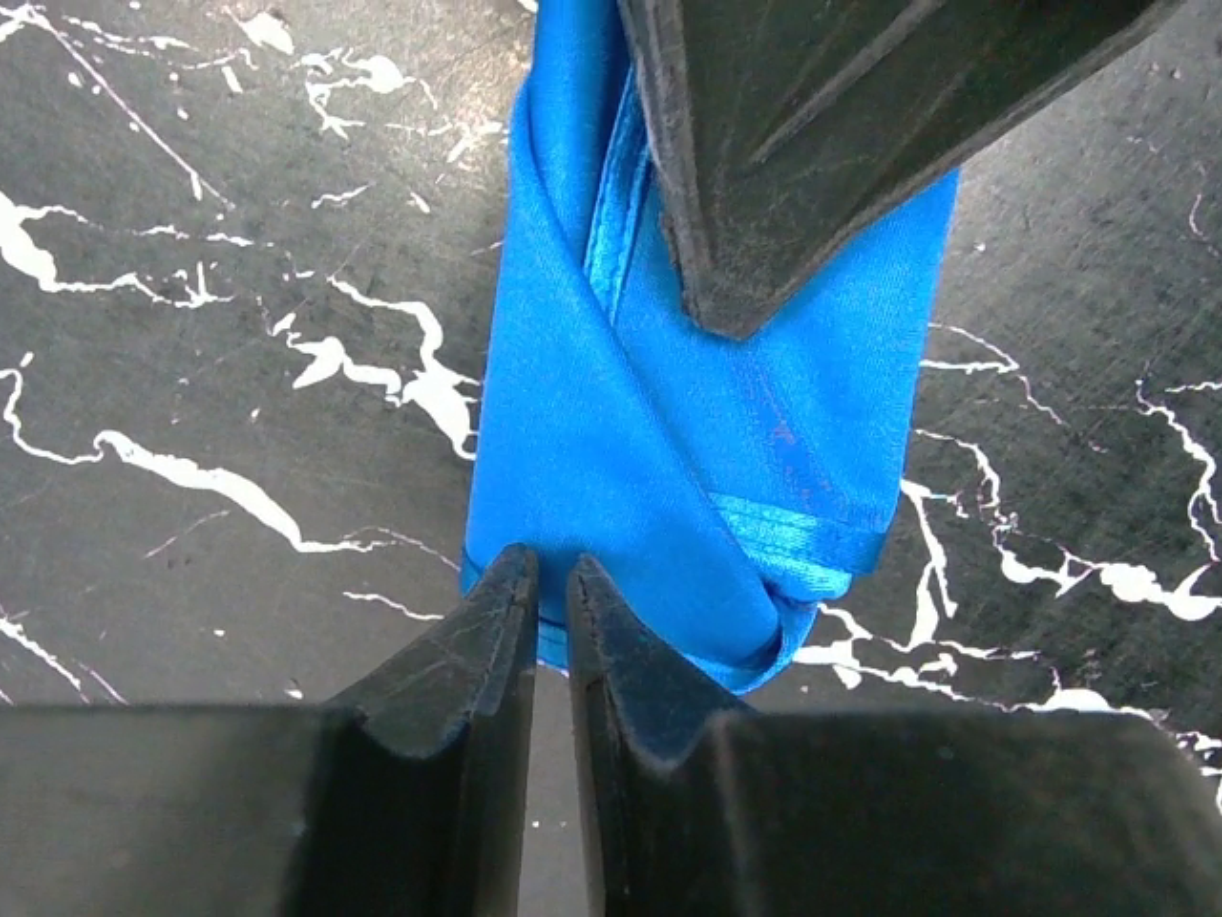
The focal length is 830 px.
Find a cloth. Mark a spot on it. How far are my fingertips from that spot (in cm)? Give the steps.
Where the fingertips would meet: pixel (548, 564), depth ≈ 14.9 cm
Cloth: pixel (692, 453), depth ≈ 15.7 cm
Forward = object depth − fingertip depth = 15.7 − 14.9 = 0.8 cm
Right of the fingertips ≈ 2.7 cm
Down from the fingertips ≈ -2.0 cm
Total distance = √(forward² + right² + down²) = √(0.8² + 2.7² + (-2.0)²) = 3.5 cm
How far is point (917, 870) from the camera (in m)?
0.030
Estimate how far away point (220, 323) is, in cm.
17.0
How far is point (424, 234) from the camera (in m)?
0.164
